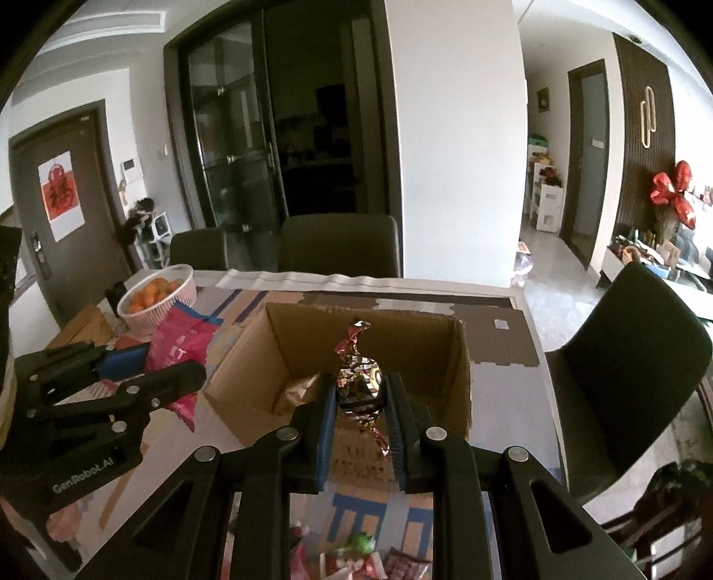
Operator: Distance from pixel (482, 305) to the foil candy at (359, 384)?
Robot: 498 mm.
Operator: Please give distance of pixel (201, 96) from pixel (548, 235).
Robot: 3749 mm.
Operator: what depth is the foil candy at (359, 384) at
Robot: 109 mm.
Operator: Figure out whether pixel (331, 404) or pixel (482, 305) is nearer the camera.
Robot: Pixel (331, 404).
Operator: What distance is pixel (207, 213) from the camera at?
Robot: 1755 mm.
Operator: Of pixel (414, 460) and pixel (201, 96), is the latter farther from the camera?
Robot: Yes.
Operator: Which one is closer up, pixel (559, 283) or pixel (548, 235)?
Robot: Pixel (559, 283).
